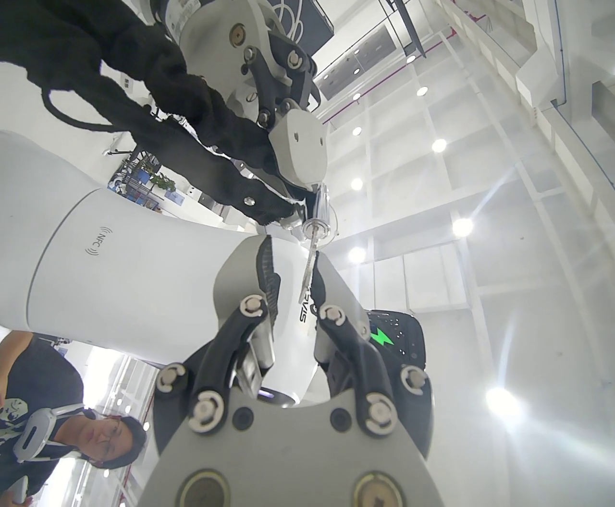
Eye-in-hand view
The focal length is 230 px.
Comparing how far the spot at pixel [302, 311] and the spot at pixel [235, 385] are from the camera, the nearer is the spot at pixel [235, 385].
The spot at pixel [210, 54] has a depth from the camera of 13.1 cm.
The depth of the spot at pixel [473, 387] exceeds that of the spot at pixel [190, 330] by 281.8 cm.
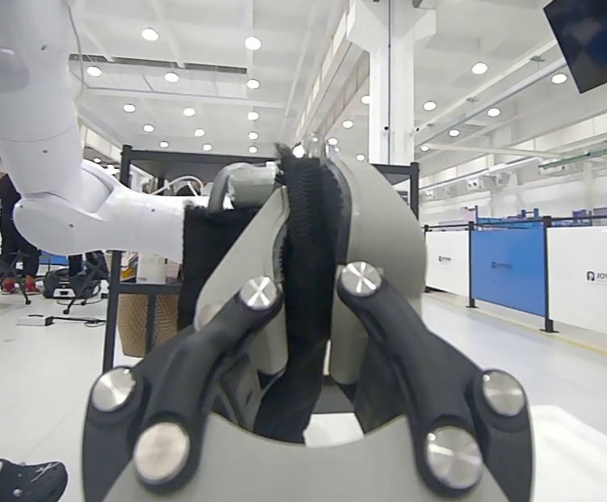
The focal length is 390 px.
Comparing how far the spot at pixel [386, 326] and the spot at pixel [537, 324] are from the camera, the nearer is the spot at pixel [386, 326].
The spot at pixel [583, 75] has a depth from the camera of 293.7 cm.
The depth of the spot at pixel [471, 122] exceeds that of the spot at pixel [513, 255] by 168.2 cm.
